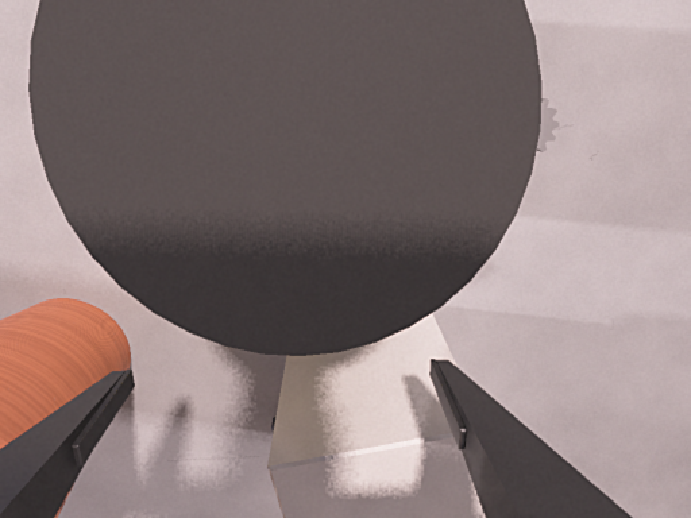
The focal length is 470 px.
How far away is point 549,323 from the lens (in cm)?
20.9

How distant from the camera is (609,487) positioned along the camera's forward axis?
0.24 meters

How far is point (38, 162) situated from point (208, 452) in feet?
0.48

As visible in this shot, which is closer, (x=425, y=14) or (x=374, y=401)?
(x=425, y=14)

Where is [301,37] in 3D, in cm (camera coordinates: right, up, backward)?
(-0.2, 1.2, -2.6)

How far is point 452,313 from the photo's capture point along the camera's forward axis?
0.21 metres

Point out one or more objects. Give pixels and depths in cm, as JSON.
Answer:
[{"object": "cup", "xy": [54, 360], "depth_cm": 15.7}, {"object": "bottle", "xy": [288, 155], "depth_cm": 2.8}]

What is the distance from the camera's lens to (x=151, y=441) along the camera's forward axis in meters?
0.22

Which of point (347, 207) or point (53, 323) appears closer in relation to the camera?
point (347, 207)

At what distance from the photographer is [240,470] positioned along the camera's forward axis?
229 millimetres

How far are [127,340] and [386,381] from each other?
0.12 metres

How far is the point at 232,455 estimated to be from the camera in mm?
227

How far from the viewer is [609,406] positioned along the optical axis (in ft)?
0.73

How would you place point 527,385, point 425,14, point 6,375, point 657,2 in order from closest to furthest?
point 425,14, point 6,375, point 657,2, point 527,385

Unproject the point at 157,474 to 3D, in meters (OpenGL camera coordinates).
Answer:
(-0.091, -0.104, -0.229)

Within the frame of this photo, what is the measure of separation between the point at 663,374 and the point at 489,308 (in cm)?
9.1

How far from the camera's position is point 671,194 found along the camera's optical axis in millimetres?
192

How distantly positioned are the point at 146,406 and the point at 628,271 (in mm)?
222
